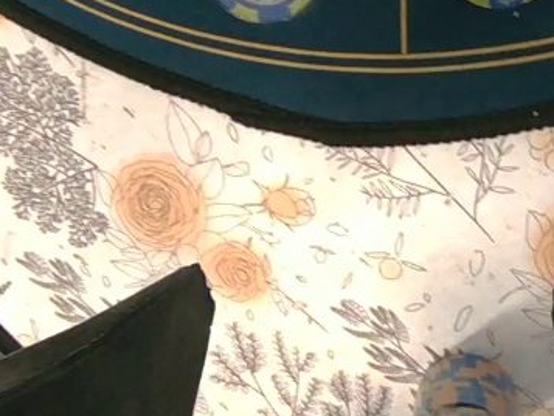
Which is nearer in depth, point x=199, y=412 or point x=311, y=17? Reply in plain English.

Between point x=199, y=412 and point x=311, y=17, the one more in the foreground is point x=311, y=17.

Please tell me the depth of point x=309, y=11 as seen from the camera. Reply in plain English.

Point x=309, y=11 has a depth from the camera of 23 cm.

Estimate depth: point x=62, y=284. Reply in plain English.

The z-distance from the camera to point x=62, y=284 is 31 cm.

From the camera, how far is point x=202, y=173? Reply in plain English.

Point x=202, y=173 is at a depth of 27 cm.

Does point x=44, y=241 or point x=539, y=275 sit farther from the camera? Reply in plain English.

Of point x=44, y=241 and point x=539, y=275, the more distant from the viewpoint is point x=44, y=241.

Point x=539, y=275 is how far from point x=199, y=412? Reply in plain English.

In the real scene, point x=199, y=412 and point x=539, y=275 are separated by 17 cm, point to point.

